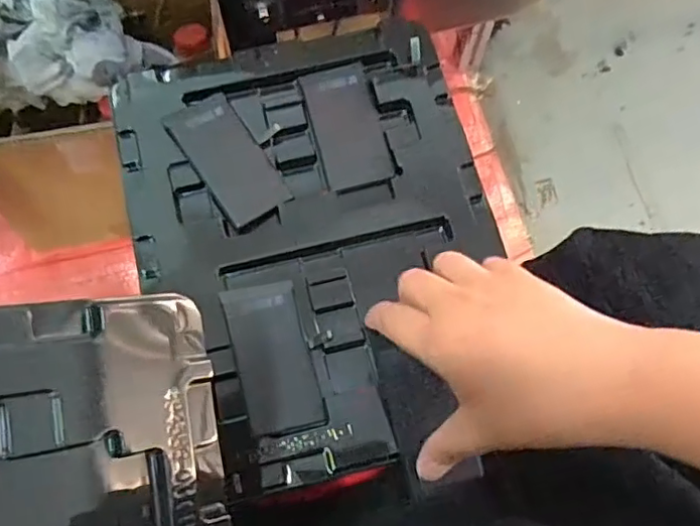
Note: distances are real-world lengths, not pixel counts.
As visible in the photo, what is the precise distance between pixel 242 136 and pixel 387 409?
0.20 metres

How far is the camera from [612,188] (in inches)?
43.34

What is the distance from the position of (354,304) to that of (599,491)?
197 millimetres

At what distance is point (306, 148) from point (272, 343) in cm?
13.2

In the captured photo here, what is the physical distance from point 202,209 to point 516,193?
83.3 centimetres

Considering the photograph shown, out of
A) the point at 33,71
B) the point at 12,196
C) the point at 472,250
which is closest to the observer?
the point at 472,250

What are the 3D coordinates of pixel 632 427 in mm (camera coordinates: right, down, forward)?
(114, 67, 249)

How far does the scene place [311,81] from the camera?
413mm

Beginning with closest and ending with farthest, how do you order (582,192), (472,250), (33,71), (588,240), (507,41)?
(472,250) → (588,240) → (33,71) → (582,192) → (507,41)

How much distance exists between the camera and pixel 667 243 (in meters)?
0.50

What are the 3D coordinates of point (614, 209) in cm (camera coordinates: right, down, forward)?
(46.1, -9.3, 108.3)

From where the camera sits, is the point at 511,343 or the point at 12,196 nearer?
the point at 511,343

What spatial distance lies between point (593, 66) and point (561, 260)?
2.779ft

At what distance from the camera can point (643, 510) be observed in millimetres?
379

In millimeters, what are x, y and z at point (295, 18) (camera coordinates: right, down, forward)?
(-42, -186, 464)

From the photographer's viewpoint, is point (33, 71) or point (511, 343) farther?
point (33, 71)

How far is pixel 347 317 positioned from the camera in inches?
14.18

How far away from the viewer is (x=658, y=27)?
1.24m

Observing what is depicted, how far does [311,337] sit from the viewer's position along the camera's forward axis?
0.35 metres

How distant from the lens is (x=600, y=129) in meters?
1.15

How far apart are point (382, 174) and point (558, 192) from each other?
80.1cm

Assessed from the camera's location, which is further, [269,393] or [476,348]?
[269,393]

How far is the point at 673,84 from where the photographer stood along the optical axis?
119.4 cm
